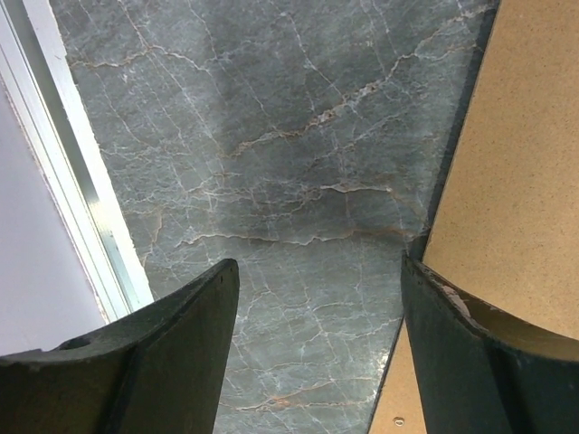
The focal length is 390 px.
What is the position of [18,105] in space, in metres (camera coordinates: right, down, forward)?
(-0.140, -0.058, 0.215)

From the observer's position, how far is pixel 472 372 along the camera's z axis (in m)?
0.077

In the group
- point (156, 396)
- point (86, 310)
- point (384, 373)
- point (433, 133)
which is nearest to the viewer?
point (156, 396)

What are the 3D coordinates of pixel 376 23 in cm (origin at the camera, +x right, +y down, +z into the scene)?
(2.6, -5.7, 11.2)

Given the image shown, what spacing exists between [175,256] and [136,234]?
19 millimetres

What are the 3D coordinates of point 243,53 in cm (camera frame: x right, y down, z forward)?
(-1.4, -5.2, 12.7)

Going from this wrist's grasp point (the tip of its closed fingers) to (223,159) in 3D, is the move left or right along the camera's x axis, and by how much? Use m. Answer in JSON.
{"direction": "left", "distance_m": 0.035}

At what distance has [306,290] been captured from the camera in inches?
6.49

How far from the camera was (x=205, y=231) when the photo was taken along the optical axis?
0.163 meters

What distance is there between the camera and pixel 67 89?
0.153 metres

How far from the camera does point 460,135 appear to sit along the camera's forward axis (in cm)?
12.0

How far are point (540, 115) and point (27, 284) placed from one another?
258 millimetres

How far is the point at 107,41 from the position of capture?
137 mm

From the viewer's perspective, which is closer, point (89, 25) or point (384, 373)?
point (89, 25)

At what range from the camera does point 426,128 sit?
12.2 cm

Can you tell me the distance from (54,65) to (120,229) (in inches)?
2.69

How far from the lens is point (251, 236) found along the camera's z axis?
0.521ft

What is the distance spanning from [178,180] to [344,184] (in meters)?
0.064

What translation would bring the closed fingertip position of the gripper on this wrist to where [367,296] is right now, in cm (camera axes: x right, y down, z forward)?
(2.1, 1.3, 0.9)

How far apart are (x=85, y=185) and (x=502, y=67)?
0.177 m

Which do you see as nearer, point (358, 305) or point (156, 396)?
point (156, 396)

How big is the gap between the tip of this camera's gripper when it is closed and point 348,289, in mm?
20

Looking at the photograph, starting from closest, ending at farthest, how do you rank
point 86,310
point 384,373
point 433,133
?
point 433,133, point 384,373, point 86,310

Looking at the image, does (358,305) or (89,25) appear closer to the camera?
(89,25)

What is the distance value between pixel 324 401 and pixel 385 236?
0.102 metres

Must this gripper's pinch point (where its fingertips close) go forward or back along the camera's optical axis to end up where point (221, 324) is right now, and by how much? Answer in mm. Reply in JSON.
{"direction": "back", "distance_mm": 26}

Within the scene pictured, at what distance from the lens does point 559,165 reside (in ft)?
0.371
